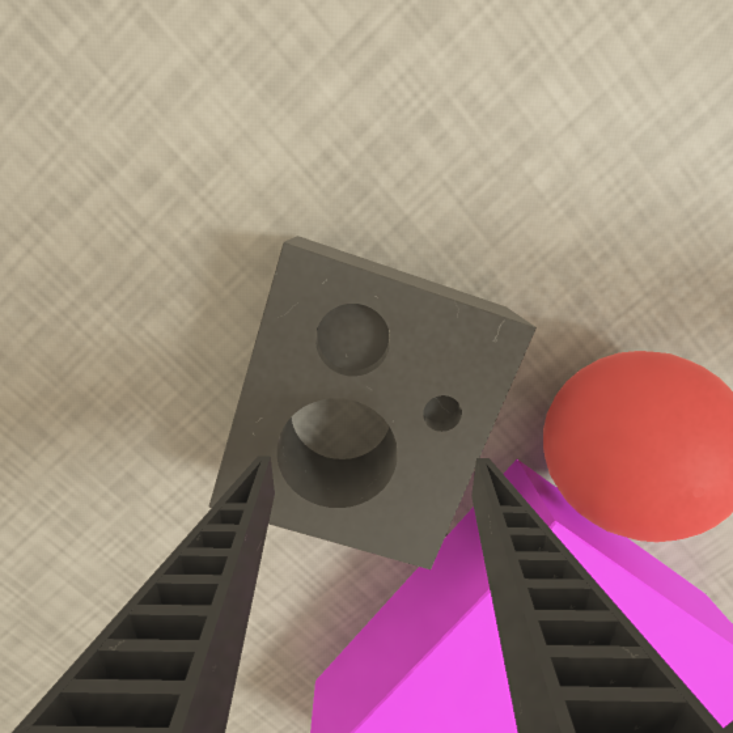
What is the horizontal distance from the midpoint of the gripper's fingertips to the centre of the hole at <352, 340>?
~3 centimeters
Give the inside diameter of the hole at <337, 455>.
~5 centimeters
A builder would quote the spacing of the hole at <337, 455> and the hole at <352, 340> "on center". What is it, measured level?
~5 centimeters
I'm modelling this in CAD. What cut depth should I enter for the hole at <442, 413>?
~1 centimeter
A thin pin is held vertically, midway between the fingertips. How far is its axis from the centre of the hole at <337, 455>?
~2 centimeters
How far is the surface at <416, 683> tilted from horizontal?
~0 deg
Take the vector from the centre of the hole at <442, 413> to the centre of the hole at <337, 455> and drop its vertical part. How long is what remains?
~4 centimeters
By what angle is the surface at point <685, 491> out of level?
~9 deg
